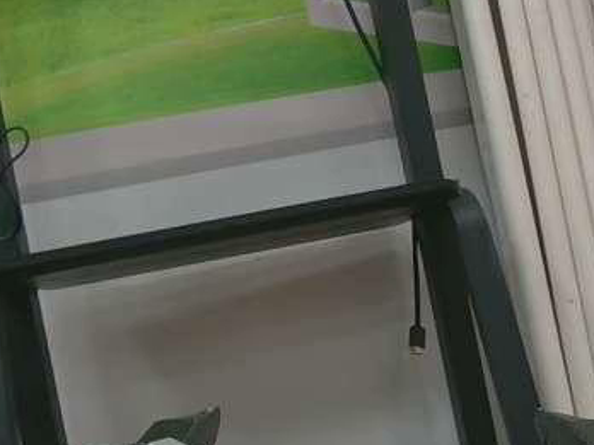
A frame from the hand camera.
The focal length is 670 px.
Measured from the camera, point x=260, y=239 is 73 cm away.
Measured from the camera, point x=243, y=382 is 94 cm away.
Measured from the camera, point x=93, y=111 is 96 cm away.
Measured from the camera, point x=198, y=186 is 96 cm away.
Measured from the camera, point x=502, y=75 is 86 cm away.
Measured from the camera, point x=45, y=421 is 77 cm away.
